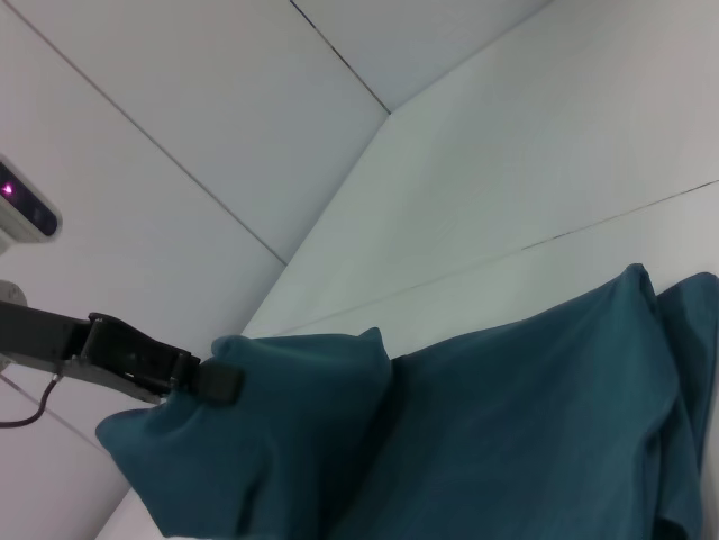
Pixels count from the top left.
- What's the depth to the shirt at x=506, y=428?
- The depth is 0.413 m.
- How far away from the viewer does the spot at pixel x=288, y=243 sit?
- 1.156 m or so.
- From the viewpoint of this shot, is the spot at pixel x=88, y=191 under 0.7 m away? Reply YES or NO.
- NO
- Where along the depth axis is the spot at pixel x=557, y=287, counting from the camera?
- I'd say 0.499 m.
